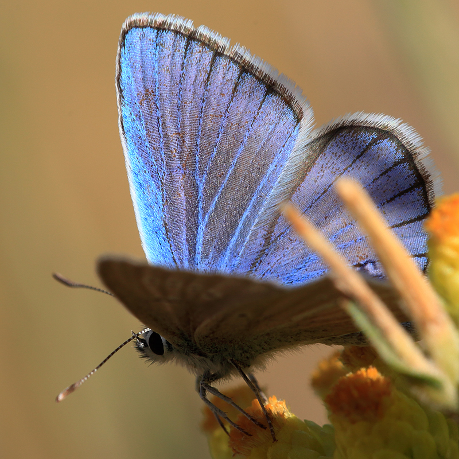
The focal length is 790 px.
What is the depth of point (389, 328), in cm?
4.4
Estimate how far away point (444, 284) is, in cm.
4.8
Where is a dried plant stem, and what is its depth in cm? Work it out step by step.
Position in the image: (361, 294)
Edge pixels: (285, 206), (433, 374)
Apparent size = sqrt((433 - 285)^2 + (374 - 206)^2) = 224 px
Physical size ≈ 1.3 cm
Depth = focal length * physical size / apparent size = 790 * 1.3 / 224 = 4.6 cm
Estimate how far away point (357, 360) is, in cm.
6.5
